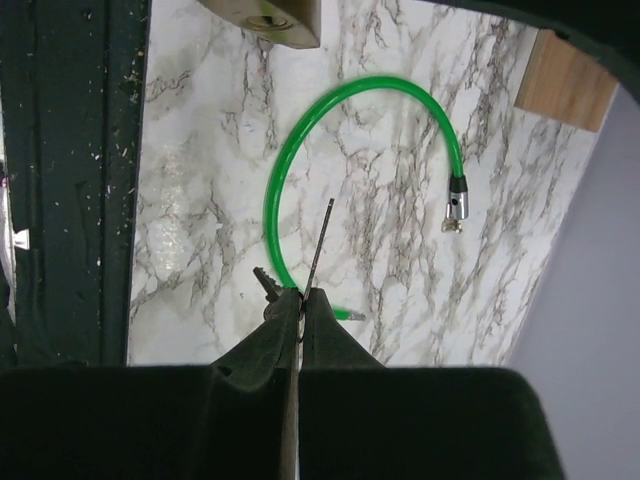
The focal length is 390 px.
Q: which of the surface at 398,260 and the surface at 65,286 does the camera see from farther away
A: The surface at 398,260.
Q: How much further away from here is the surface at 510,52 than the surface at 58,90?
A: 211 millimeters.
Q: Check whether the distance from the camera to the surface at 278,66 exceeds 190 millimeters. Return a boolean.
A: True
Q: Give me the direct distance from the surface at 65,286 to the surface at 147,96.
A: 170 millimeters.
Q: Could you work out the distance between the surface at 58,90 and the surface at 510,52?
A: 488 millimeters.
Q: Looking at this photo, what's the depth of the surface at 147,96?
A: 302 millimeters.
